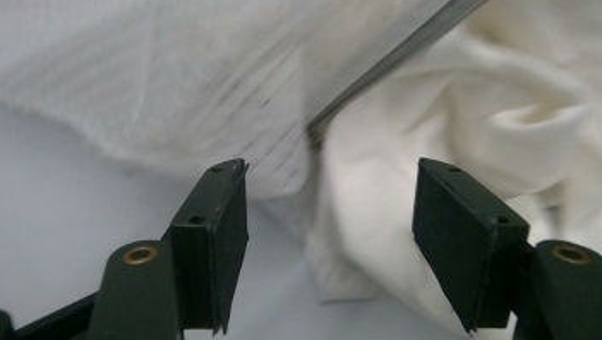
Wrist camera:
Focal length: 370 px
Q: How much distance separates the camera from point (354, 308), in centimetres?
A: About 14.7 cm from the camera.
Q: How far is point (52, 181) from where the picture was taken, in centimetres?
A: That's 18.2 cm.
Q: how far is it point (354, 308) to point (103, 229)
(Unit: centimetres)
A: My estimate is 11.5 cm.
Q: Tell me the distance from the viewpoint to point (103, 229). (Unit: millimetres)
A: The camera is 166 mm from point (103, 229).
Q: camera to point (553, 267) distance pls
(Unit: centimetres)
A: Around 6.2 cm.
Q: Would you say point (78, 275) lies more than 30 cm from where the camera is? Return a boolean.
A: false
